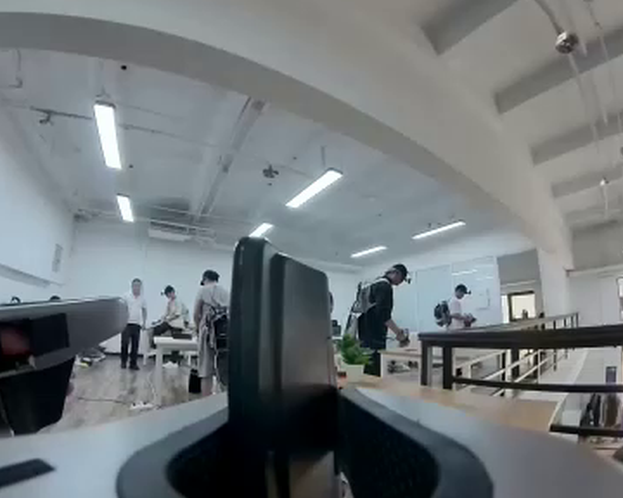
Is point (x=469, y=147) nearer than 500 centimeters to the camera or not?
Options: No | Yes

Yes

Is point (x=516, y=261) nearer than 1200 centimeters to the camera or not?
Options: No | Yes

Yes

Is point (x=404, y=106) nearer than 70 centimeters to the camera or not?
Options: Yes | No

No

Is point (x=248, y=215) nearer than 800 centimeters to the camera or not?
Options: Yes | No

Yes

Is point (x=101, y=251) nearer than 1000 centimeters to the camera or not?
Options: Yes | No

Yes

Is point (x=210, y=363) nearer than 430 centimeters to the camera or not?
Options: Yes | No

Yes

